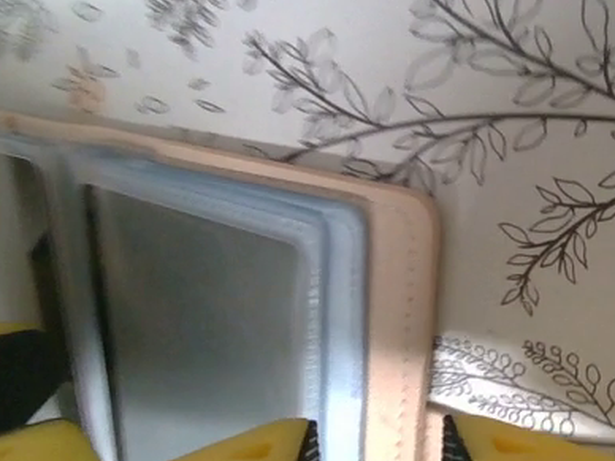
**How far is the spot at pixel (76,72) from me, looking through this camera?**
135 mm

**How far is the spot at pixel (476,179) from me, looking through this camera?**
93 mm

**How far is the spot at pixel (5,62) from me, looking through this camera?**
147 mm

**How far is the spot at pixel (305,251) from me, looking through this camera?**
105 mm

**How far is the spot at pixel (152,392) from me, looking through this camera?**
142 mm

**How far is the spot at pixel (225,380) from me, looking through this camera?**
127 mm

